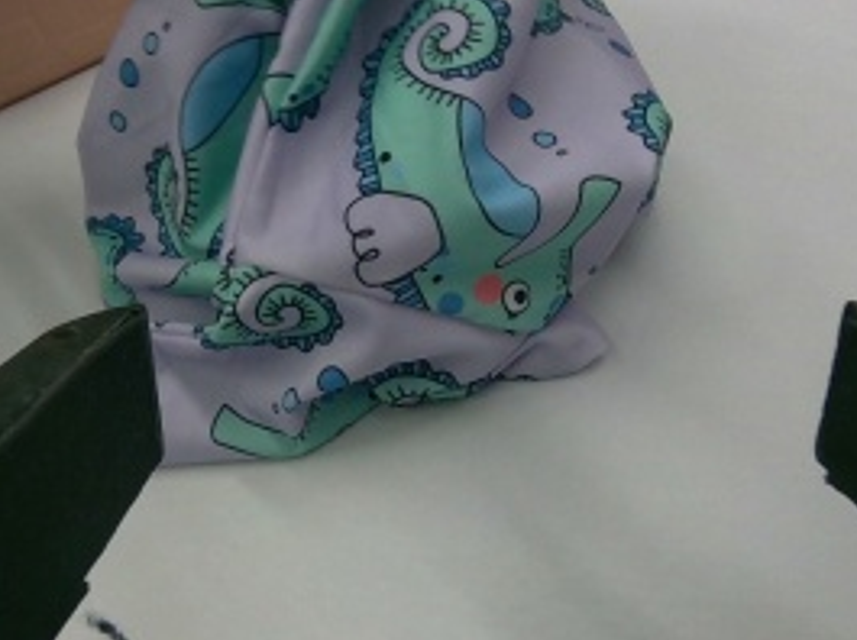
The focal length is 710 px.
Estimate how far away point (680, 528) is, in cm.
16.6
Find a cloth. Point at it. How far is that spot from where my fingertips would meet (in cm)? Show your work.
Where the fingertips would meet: pixel (478, 321), depth ≈ 11.2 cm
Cloth: pixel (386, 169), depth ≈ 17.5 cm
Ahead = object depth - fingertip depth = 17.5 - 11.2 = 6.3 cm
Right of the fingertips ≈ -1.8 cm
Down from the fingertips ≈ -3.4 cm
Distance = sqrt(ahead^2 + right^2 + down^2) = sqrt(6.3^2 + (-1.8)^2 + (-3.4)^2) = 7.4 cm
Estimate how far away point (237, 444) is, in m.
0.200
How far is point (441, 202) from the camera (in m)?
0.172
